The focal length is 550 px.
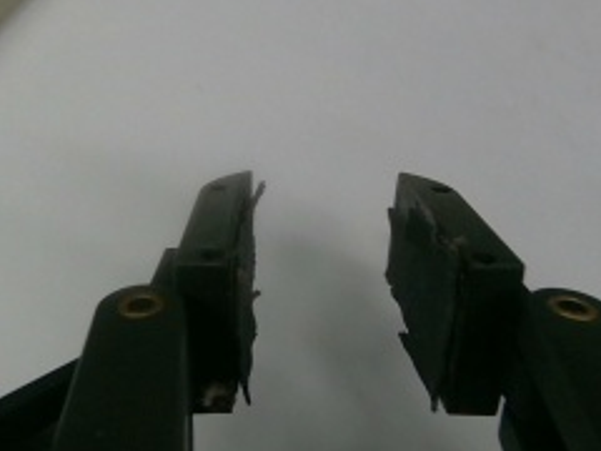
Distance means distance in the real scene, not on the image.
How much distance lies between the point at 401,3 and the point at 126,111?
0.121m

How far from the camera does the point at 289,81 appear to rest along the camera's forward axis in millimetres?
195

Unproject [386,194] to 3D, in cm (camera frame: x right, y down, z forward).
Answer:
(2.7, -1.0, 17.4)

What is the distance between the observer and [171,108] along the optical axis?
184mm

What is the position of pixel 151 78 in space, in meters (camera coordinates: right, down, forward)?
(-0.054, -0.053, 0.191)

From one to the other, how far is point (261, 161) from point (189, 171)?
24 millimetres

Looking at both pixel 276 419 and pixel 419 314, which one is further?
pixel 276 419

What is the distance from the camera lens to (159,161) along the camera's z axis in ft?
0.569

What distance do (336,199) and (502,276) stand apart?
10.0 cm

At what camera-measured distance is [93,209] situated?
163 millimetres

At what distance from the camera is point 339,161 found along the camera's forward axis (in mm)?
179

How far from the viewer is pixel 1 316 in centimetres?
14.4

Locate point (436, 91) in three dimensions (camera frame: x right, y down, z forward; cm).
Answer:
(4.9, -4.9, 19.8)

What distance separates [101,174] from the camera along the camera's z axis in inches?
6.65

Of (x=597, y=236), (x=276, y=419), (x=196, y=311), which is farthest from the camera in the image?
(x=597, y=236)

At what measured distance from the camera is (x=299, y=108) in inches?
7.43

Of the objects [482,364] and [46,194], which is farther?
[46,194]

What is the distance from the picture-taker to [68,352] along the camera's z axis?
0.463 feet

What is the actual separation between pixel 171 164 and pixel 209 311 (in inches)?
4.21

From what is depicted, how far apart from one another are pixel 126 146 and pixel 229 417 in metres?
0.092

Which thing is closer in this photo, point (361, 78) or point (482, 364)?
point (482, 364)

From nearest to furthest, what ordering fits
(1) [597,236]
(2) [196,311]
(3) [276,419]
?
(2) [196,311], (3) [276,419], (1) [597,236]

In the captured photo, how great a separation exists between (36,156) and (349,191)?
0.333ft
